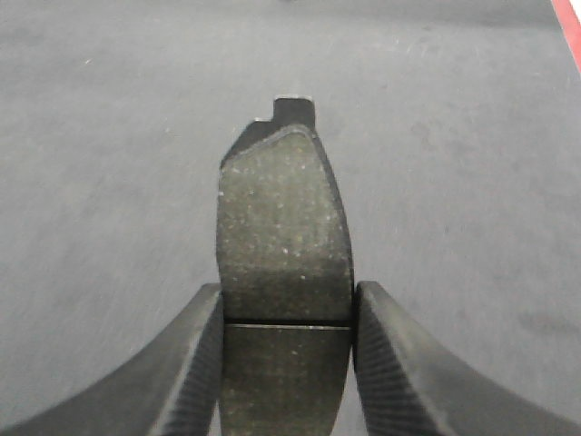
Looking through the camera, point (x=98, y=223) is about 41.1 cm away.
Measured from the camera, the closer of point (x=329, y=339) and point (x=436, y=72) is point (x=329, y=339).
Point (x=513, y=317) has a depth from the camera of 35.1 cm.
